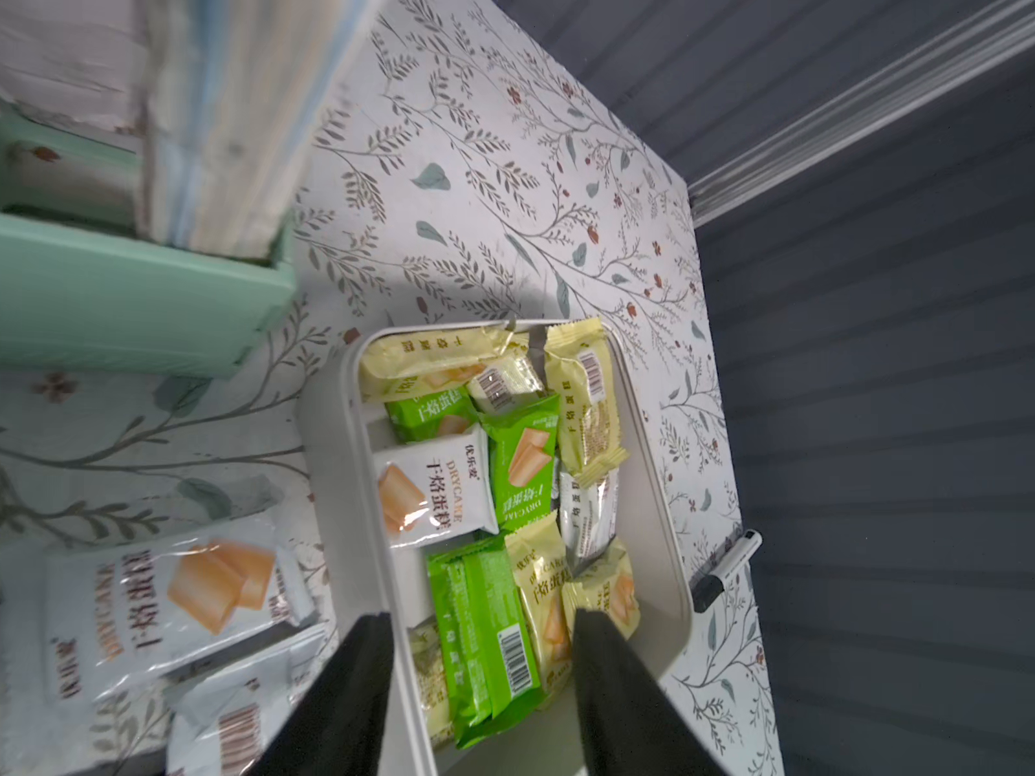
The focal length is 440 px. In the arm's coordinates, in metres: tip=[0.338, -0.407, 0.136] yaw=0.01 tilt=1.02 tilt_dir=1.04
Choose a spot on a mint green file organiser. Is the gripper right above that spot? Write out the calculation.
Mint green file organiser: pixel (5, 270)
Where the gripper would land: (298, 599)
Gap right in the picture ≈ -0.094 m
Gap up in the picture ≈ 0.069 m
Picture right, in the arm's axes = (cos(yaw), sin(yaw)) = (cos(0.01), sin(0.01)) = (1.000, 0.010)
Picture up, in the arm's axes = (-sin(yaw), cos(yaw)) = (-0.010, 1.000)
Move = gap right · picture right + gap up · picture up = -0.094 · (1.000, 0.010) + 0.069 · (-0.010, 1.000) = (-0.095, 0.068) m
Target = tip + move = (0.338, -0.407) + (-0.095, 0.068) = (0.243, -0.339) m
Distance to move = √((-0.095)² + 0.068²) = 0.117 m
Lined up (within 0.02 m)? 0.117 ≥ 0.02, so no
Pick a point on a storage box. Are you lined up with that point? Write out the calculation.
Storage box: pixel (376, 577)
Where the gripper would land: (298, 599)
Gap right in the picture ≈ 0.011 m
Gap up in the picture ≈ 0.009 m
Picture right, in the arm's axes = (cos(yaw), sin(yaw)) = (cos(0.01), sin(0.01)) = (1.000, 0.010)
Picture up, in the arm's axes = (-sin(yaw), cos(yaw)) = (-0.010, 1.000)
Move = gap right · picture right + gap up · picture up = 0.011 · (1.000, 0.010) + 0.009 · (-0.010, 1.000) = (0.011, 0.009) m
Target = tip + move = (0.338, -0.407) + (0.011, 0.009) = (0.349, -0.398) m
Distance to move = √(0.011² + 0.009²) = 0.014 m
Lined up (within 0.02 m)? 0.014 < 0.02, so yes
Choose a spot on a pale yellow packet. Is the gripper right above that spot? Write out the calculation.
Pale yellow packet: pixel (578, 351)
Where the gripper would land: (298, 599)
Gap right in the picture ≈ 0.114 m
Gap up in the picture ≈ 0.114 m
Picture right, in the arm's axes = (cos(yaw), sin(yaw)) = (cos(0.01), sin(0.01)) = (1.000, 0.010)
Picture up, in the arm's axes = (-sin(yaw), cos(yaw)) = (-0.010, 1.000)
Move = gap right · picture right + gap up · picture up = 0.114 · (1.000, 0.010) + 0.114 · (-0.010, 1.000) = (0.113, 0.115) m
Target = tip + move = (0.338, -0.407) + (0.113, 0.115) = (0.451, -0.292) m
Distance to move = √(0.113² + 0.115²) = 0.161 m
Lined up (within 0.02 m)? 0.161 ≥ 0.02, so no
